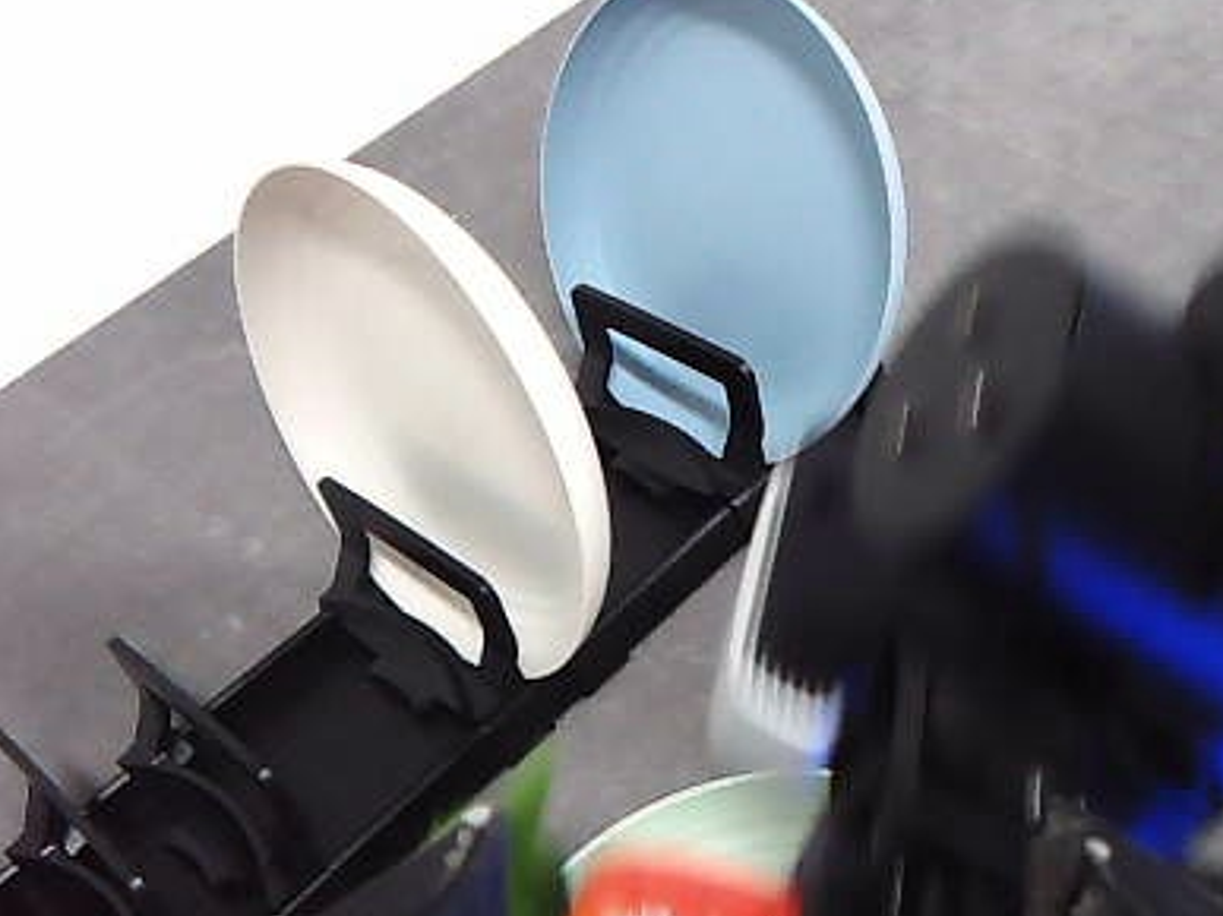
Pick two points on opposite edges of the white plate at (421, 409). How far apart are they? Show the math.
Real span ≈ 20.0 cm
Edge pixels: (265, 168), (581, 641)
Apparent span = √((581 − 265)² + (641 − 168)²) = 569 px
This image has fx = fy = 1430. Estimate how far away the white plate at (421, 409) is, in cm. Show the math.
Depth = focal length × real span / apparent span = 1430 × 20.0 / 569 = 50.3 cm
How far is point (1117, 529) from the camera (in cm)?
24.4
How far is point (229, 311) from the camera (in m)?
0.803
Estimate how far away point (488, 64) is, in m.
0.934
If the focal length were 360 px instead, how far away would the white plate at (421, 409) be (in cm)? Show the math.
Depth = focal length × real span / apparent span = 360 × 20.0 / 569 = 12.7 cm
